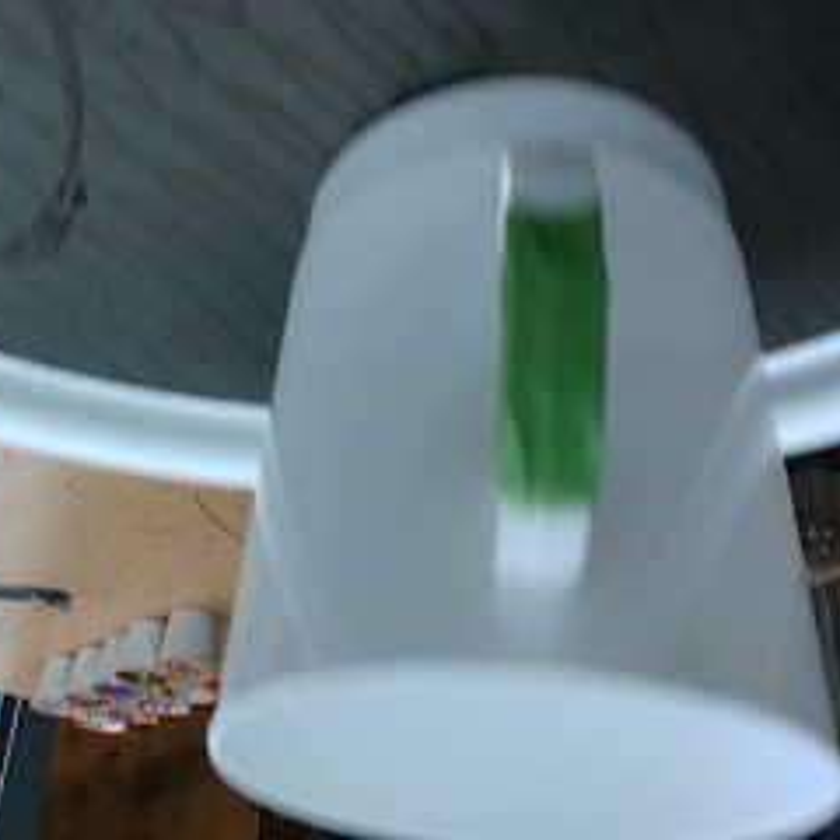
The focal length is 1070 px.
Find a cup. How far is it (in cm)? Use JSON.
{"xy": [530, 456], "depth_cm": 8.6}
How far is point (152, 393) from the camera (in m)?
0.218
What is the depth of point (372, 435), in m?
0.121
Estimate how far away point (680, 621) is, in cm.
10.2
